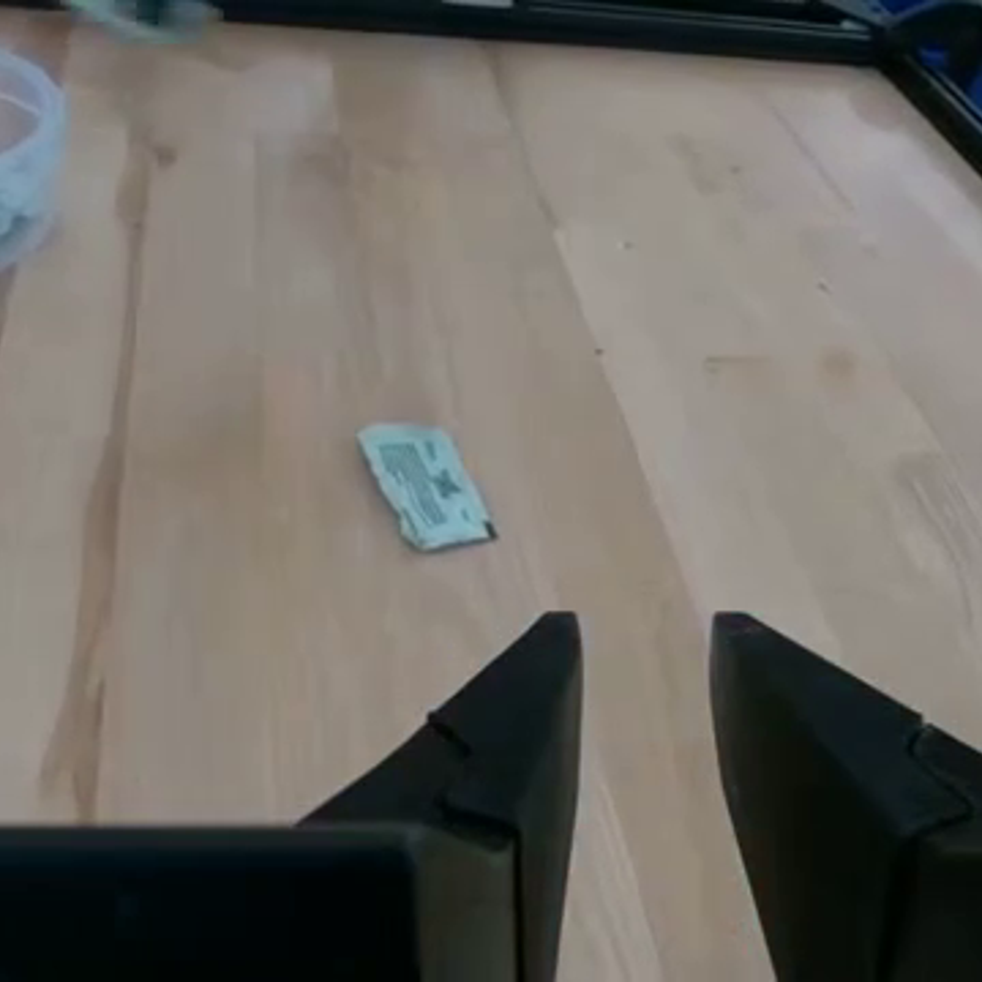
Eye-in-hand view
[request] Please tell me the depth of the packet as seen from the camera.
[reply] around 31.6 cm
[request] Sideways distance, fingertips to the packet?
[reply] left 5.6 cm
